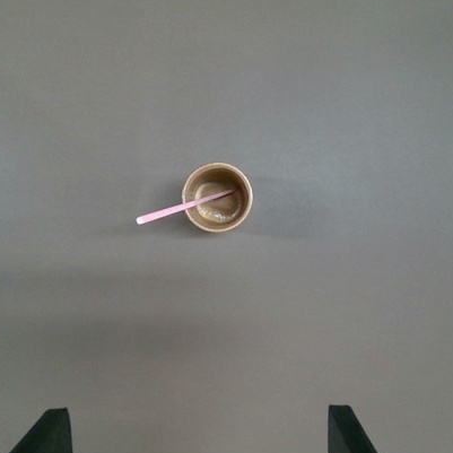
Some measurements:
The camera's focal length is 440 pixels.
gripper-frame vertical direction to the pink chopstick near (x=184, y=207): up
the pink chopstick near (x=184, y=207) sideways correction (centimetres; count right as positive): -3.7
